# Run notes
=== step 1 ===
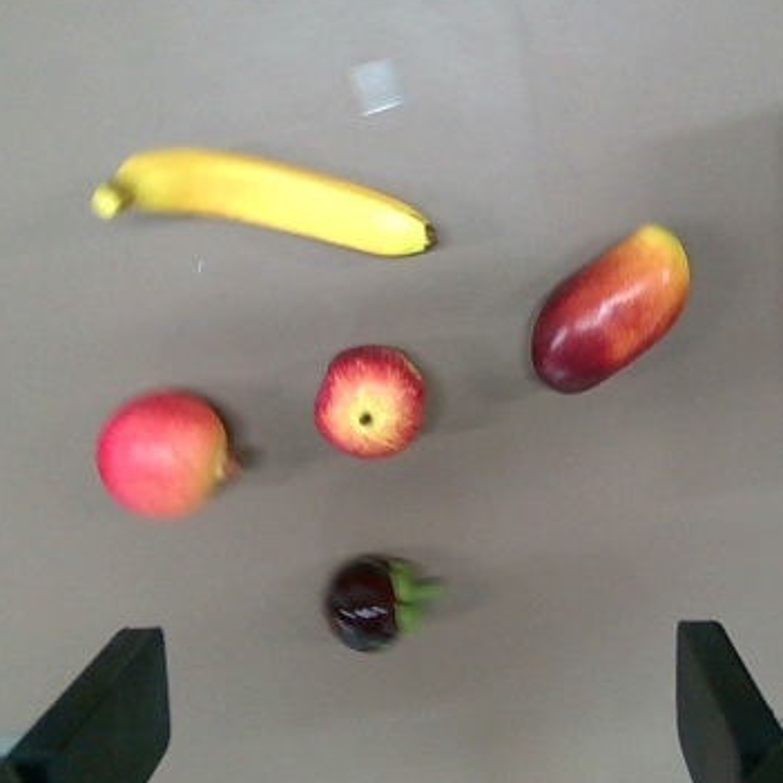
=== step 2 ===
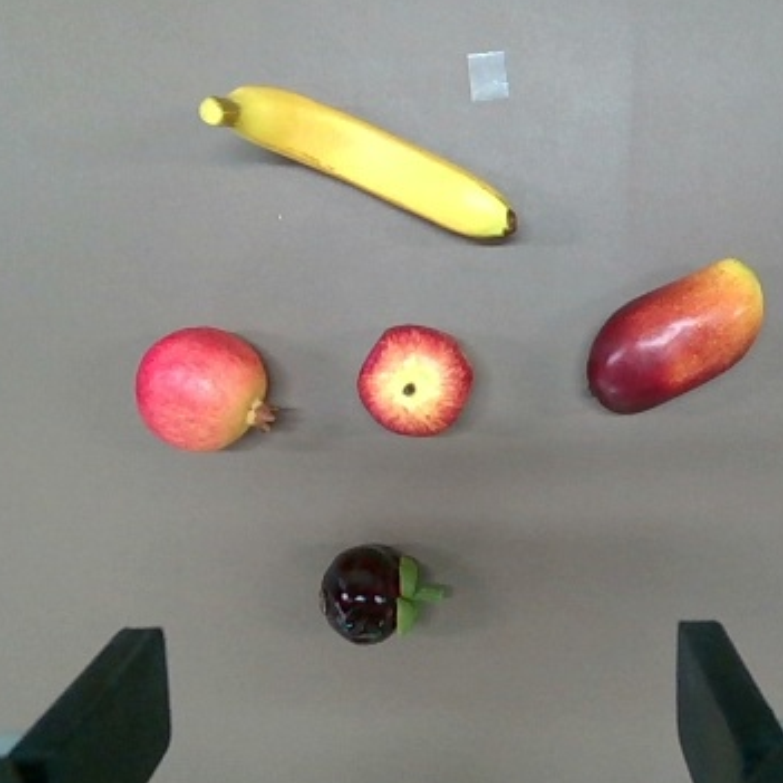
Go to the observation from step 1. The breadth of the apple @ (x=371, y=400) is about six centimetres.
